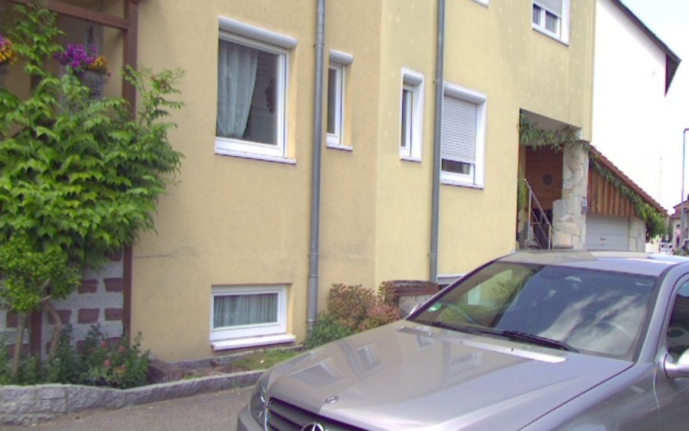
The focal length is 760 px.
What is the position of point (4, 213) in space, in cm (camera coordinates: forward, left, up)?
(558, 254, 2)

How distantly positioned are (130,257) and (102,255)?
48 centimetres

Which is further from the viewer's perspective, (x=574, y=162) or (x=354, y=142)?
(x=574, y=162)

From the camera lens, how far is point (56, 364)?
563 centimetres

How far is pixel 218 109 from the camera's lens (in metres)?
8.25

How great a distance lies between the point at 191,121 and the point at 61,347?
272cm

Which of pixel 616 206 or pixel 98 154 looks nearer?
pixel 98 154

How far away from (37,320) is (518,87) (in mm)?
9070

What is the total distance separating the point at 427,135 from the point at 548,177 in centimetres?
852

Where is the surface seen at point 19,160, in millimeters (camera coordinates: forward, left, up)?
(5705, 2477, 402)

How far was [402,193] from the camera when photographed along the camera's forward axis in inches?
407

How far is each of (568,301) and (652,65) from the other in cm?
2134

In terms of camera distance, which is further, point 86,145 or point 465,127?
point 465,127

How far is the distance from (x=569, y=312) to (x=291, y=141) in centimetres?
433

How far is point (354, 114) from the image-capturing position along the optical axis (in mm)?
9517

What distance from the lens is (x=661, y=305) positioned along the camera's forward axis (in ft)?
12.9

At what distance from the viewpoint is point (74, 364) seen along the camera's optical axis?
584cm

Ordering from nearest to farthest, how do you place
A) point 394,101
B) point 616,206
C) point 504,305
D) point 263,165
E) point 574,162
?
point 504,305 → point 263,165 → point 394,101 → point 574,162 → point 616,206

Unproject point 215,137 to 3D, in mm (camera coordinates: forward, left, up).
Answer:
(7956, 1353, 783)

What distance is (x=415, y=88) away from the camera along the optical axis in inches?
420

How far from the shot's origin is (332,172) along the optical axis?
9220 millimetres

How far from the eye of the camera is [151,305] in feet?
23.4

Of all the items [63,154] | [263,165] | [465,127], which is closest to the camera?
[63,154]
